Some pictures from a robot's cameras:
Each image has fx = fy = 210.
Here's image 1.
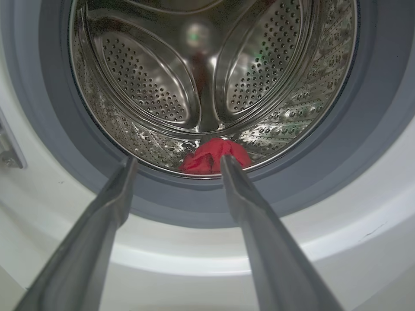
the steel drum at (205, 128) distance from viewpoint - 62 cm
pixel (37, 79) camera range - 15 cm
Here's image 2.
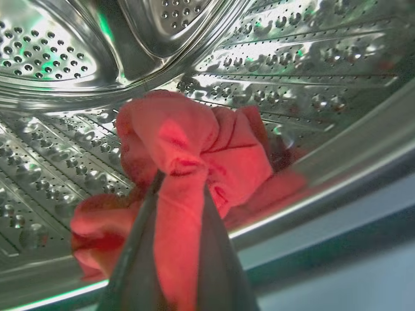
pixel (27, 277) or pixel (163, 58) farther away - pixel (163, 58)
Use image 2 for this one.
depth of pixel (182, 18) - 30 cm
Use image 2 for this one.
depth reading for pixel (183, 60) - 35 cm
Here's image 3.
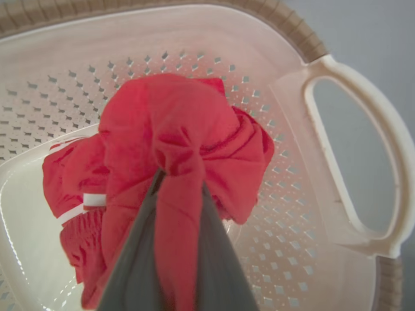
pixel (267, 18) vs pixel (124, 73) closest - pixel (267, 18)
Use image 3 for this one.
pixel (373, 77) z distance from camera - 33 cm
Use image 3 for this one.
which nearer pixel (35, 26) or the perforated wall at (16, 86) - pixel (35, 26)
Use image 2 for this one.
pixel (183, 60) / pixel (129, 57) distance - 9 cm
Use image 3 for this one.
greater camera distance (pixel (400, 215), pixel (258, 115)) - pixel (258, 115)
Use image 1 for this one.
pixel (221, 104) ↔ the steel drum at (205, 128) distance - 8 cm
